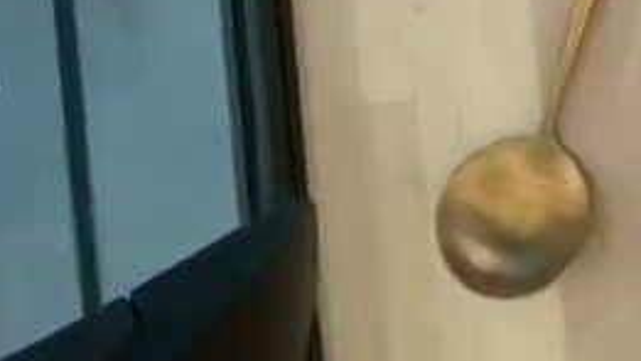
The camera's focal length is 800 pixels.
Answer this for the image: the gold spoon at 546,138 closer to the camera than pixel 99,325?
=> no
I want to know how far pixel 467,20 is from the camera. Report lengths in cm.
=> approx. 26.9 cm
Calculate the distance from the gold spoon at 546,138 to pixel 347,251. Report lengths in cm.
=> approx. 9.3 cm
the depth at pixel 65,273, in cm?
=> approx. 191.5 cm
Give an estimate of the distance between pixel 99,325 and pixel 426,106. Report lengths in cm.
=> approx. 22.0 cm
